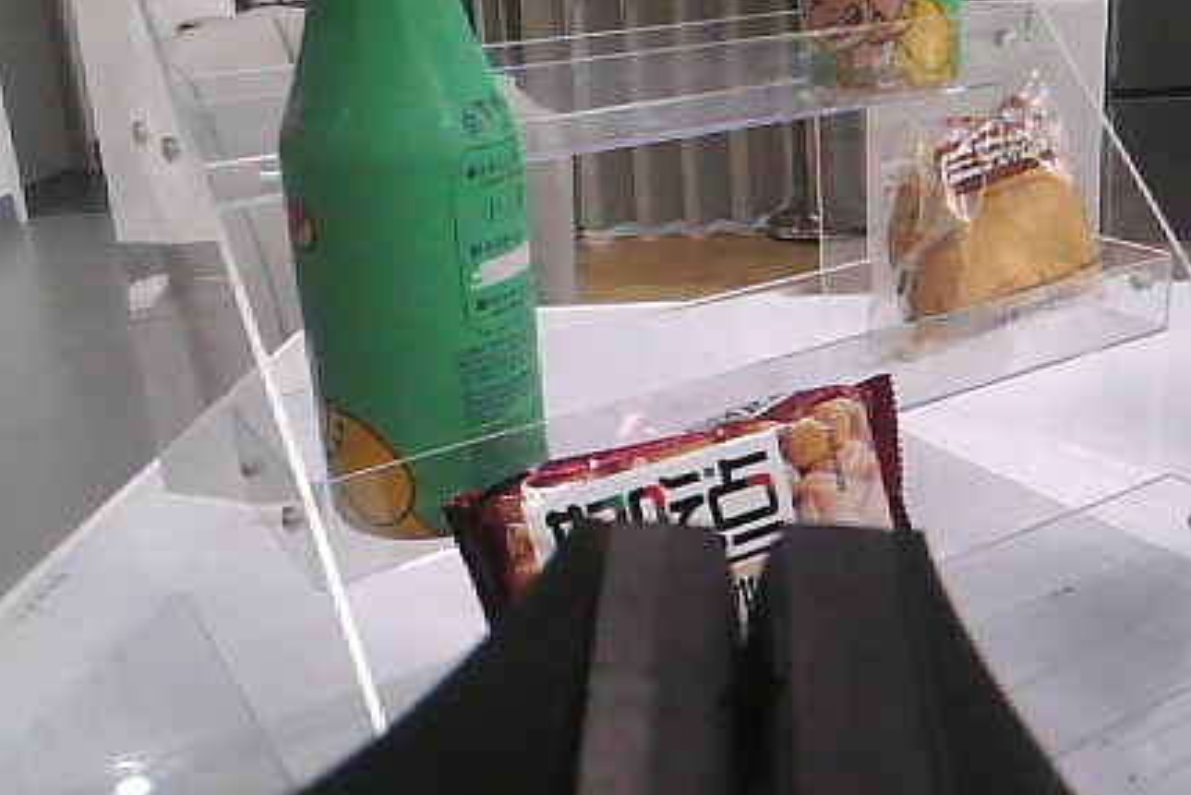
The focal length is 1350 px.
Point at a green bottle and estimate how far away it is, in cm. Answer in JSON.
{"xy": [408, 181], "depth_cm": 35.6}
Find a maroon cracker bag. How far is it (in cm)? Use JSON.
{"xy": [696, 497], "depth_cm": 37.3}
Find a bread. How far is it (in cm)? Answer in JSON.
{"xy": [995, 222], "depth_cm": 49.5}
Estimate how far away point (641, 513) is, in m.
0.36
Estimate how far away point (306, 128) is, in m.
0.36
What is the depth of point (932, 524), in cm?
59.8
